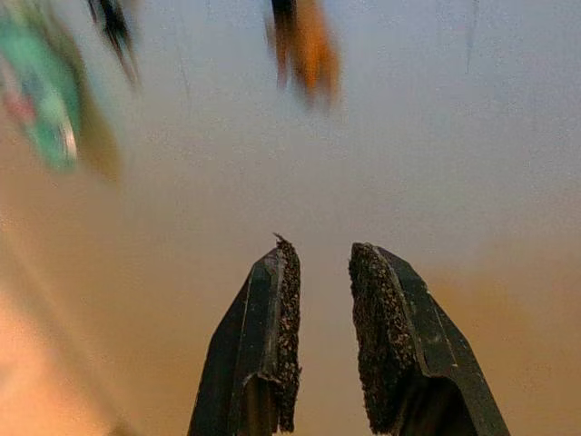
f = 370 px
please estimate depth for the keys at pixel (304, 41)
(in mm) Just the number. 138
Need depth of pixel (221, 374) from the camera. (in mm) Just the number. 70
Find how much deeper pixel (355, 122) is than pixel (252, 282) in this image. (in mm) Just the number. 57
which is deeper pixel (188, 50) or pixel (129, 85) pixel (129, 85)
Tell me the distance from the viewpoint to pixel (56, 146). (in mm) Just the number. 253
Is it more than 330 millimetres from the camera to pixel (198, 66)? No
